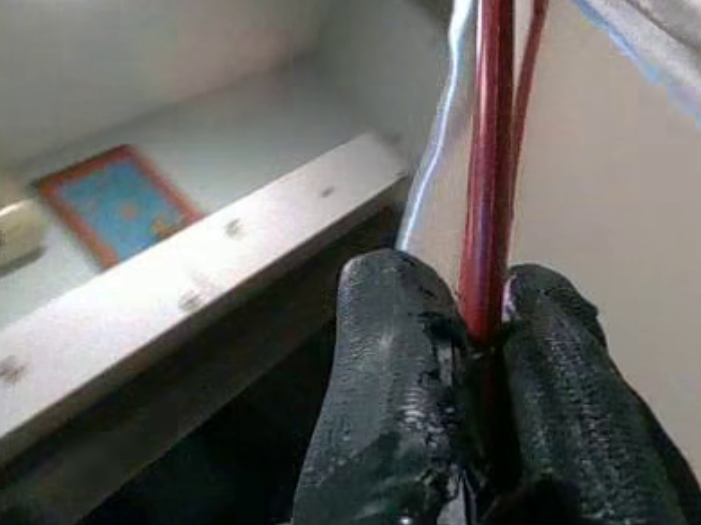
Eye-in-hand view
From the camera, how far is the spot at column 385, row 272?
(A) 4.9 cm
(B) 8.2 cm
(B)
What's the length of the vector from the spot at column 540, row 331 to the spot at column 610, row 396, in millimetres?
12 mm.
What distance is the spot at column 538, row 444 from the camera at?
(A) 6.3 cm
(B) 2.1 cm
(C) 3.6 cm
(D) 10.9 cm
(A)
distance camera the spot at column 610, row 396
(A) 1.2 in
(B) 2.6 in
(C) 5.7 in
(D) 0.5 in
(B)
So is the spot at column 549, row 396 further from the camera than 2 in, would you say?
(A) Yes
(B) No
(A)
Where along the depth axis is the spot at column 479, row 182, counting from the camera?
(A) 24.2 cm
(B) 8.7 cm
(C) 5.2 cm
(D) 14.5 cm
(B)
